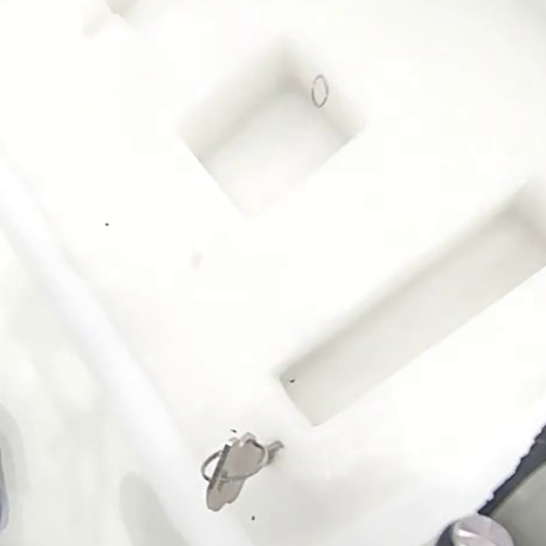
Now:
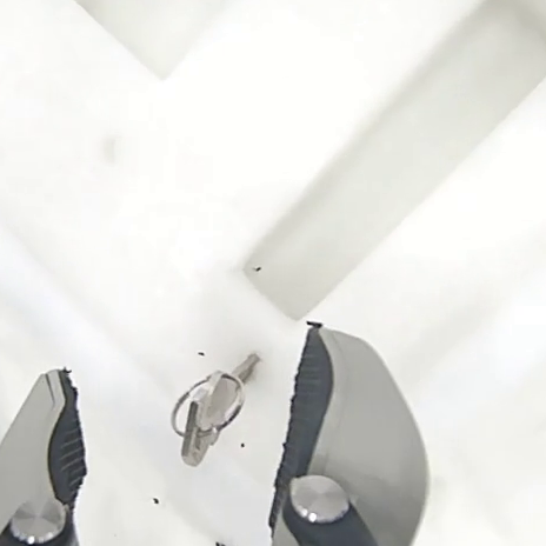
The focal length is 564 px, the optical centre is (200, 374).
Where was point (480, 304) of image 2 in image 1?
[472, 432]
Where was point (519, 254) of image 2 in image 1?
[507, 398]
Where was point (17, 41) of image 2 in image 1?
[145, 173]
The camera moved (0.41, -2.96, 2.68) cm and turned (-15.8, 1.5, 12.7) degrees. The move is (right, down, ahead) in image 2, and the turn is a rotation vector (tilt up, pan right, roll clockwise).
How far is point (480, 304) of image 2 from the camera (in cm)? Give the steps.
In image 1: (472, 432)
Lens distortion: too large to triangulate
Depth by eye: about 14.4 cm
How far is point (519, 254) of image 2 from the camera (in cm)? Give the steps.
In image 1: (507, 398)
Lens distortion: too large to triangulate
Depth by eye: about 14.0 cm
